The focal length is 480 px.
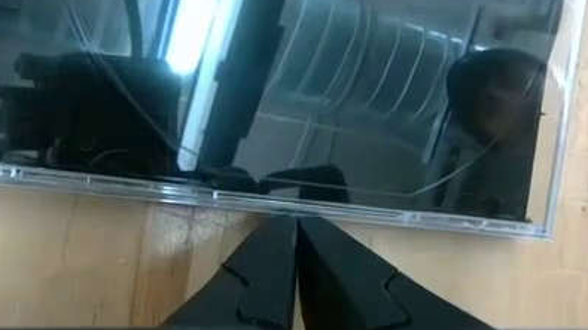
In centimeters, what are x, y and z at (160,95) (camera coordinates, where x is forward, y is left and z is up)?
(10.6, 3.0, 1.6)

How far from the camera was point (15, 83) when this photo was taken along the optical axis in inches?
3.75

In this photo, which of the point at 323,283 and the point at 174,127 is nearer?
the point at 323,283

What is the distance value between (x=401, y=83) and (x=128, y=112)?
7.0cm

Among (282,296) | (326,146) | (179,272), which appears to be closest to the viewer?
(282,296)

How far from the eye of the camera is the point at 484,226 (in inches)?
5.12

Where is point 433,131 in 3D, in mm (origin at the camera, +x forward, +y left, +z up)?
(132, -37, 9)

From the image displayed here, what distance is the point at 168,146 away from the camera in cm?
10.5

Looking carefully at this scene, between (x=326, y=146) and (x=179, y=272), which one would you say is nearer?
(x=179, y=272)

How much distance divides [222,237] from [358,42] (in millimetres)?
60

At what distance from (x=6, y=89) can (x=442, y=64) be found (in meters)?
0.11

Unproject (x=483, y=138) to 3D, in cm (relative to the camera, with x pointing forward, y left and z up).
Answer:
(13.6, -5.1, 0.7)

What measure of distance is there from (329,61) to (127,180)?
57mm

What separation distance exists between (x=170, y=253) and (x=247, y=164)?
1.07 inches

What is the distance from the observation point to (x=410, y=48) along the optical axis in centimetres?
12.9

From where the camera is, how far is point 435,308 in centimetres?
6.5

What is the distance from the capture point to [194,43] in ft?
0.36

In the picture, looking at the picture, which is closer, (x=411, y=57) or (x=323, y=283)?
(x=323, y=283)

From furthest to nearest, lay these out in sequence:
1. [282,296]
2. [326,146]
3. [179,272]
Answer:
[326,146]
[179,272]
[282,296]

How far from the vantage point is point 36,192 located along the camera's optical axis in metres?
0.09

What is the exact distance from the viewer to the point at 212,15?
11.0 cm

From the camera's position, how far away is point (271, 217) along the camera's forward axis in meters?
0.10
